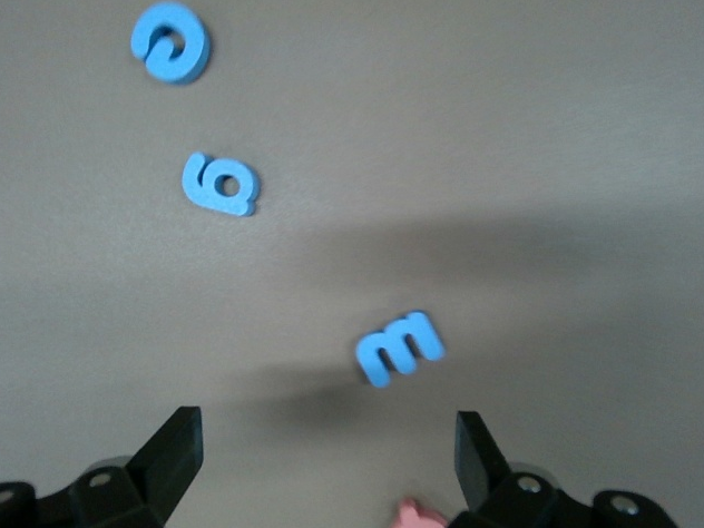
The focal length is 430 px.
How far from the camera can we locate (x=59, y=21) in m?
0.19

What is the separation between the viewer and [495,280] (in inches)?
7.43

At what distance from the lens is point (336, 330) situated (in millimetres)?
194

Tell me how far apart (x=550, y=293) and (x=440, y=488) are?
0.10 m

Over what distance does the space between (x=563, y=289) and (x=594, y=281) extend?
0.54 inches

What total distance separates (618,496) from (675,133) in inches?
6.16

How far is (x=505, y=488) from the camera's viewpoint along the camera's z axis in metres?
0.10

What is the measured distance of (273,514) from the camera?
0.20 m

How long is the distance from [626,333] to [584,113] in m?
0.10

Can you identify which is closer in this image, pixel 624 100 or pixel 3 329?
pixel 624 100

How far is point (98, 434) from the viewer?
0.20 meters

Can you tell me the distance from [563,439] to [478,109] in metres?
0.15

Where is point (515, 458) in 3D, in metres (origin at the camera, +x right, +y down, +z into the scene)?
(0.075, 0.089, 0.195)

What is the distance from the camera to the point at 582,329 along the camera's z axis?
0.618 ft

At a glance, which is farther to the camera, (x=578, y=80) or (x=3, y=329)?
(x=3, y=329)

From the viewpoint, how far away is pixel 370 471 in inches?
7.82

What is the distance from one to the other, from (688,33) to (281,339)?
215mm

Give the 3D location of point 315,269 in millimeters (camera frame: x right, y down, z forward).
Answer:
(-16, 2, 193)

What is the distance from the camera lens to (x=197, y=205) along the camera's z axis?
0.636 feet

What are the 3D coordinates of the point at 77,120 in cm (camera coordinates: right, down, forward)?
(-12.3, -6.4, 19.4)
